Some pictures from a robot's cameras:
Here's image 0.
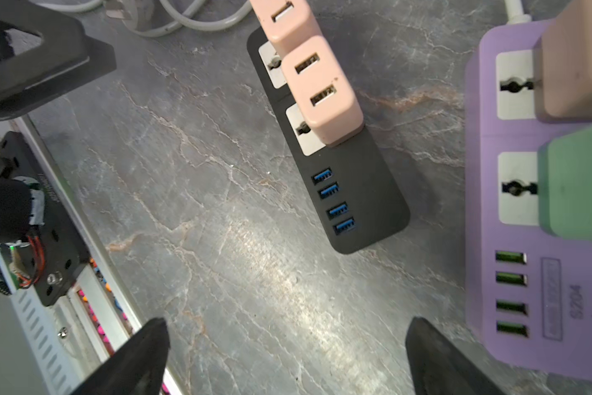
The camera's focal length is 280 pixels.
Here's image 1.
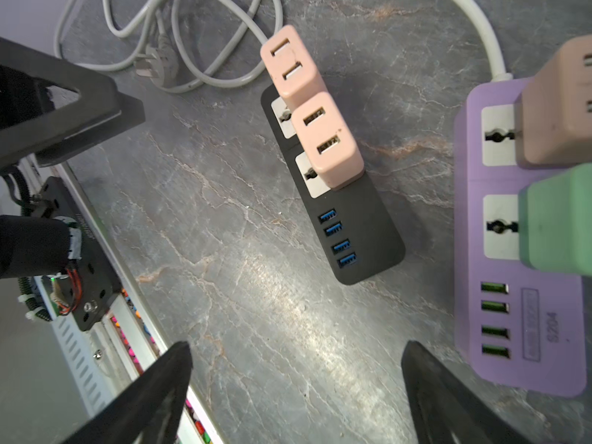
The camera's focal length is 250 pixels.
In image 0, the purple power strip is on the right.
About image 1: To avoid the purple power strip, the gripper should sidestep left.
